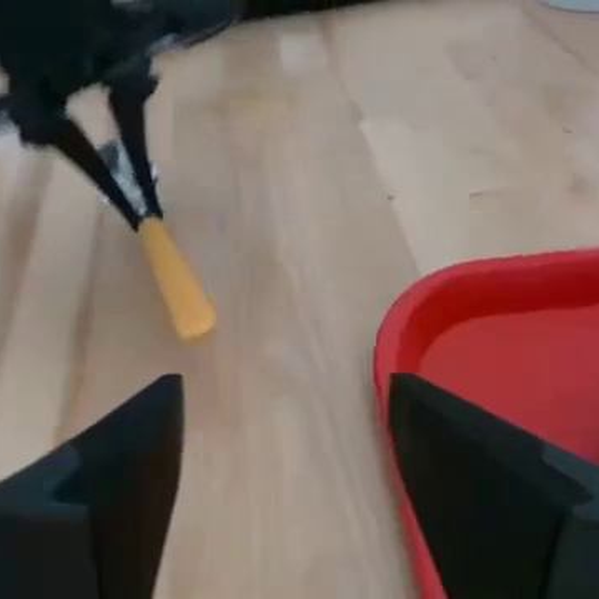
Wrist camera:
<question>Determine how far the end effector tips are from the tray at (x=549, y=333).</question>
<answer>20.5 cm</answer>
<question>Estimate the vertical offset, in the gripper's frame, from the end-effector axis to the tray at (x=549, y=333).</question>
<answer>down: 4.9 cm</answer>
